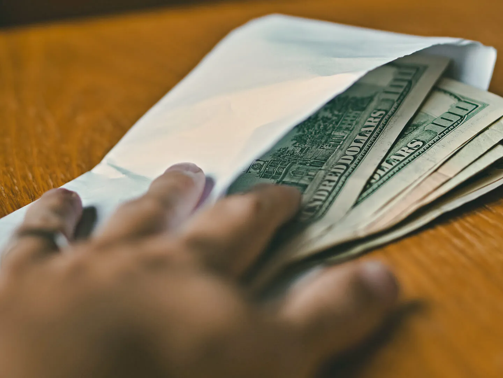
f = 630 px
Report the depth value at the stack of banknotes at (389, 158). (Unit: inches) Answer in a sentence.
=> The distance from the camera to the stack of banknotes at (389, 158) is 8.7 inches.
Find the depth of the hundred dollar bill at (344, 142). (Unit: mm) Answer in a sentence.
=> The z-distance from the camera to the hundred dollar bill at (344, 142) is 235 millimetres.
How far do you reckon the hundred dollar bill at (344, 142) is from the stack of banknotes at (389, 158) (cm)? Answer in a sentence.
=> From the hundred dollar bill at (344, 142) to the stack of banknotes at (389, 158) it is 2.2 centimetres.
